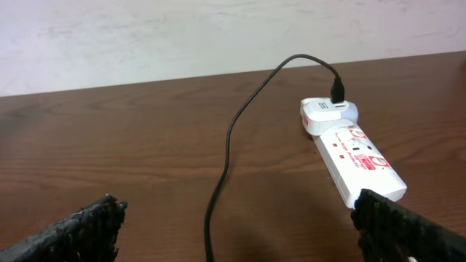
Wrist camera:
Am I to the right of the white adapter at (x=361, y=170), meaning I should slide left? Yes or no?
no
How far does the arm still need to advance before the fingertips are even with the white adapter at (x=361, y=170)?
approx. 15.2 centimeters
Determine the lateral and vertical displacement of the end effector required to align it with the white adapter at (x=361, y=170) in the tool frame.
right: 14.7 centimeters, then down: 8.1 centimeters
